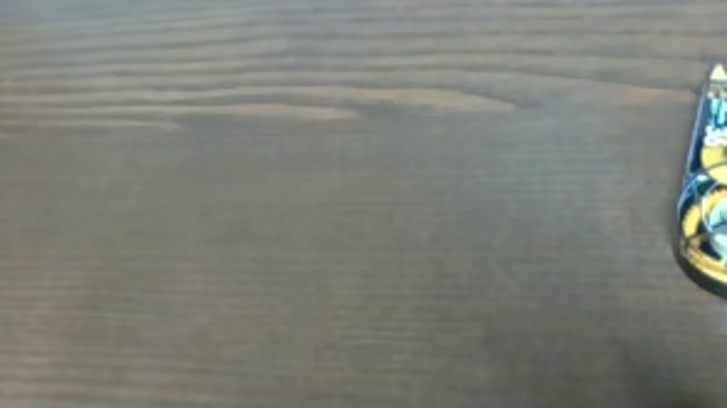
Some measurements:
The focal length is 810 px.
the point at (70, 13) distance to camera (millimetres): 425
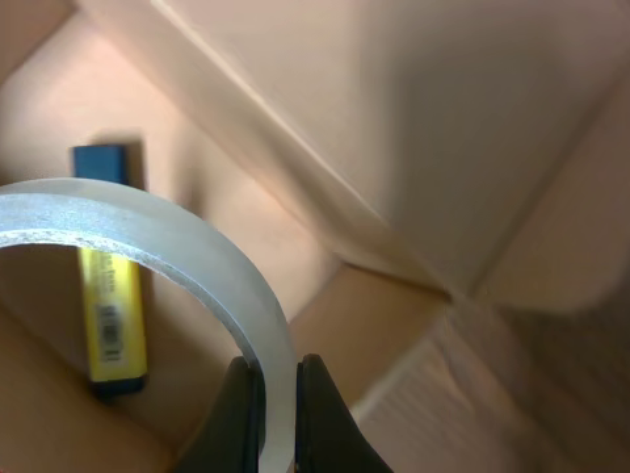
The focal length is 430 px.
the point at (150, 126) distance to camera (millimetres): 202
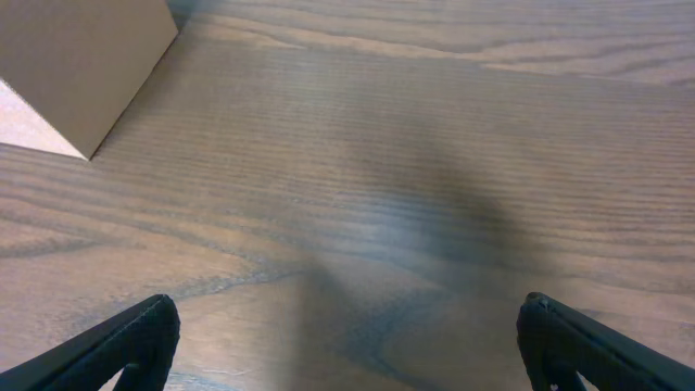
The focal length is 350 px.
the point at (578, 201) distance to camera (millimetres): 214
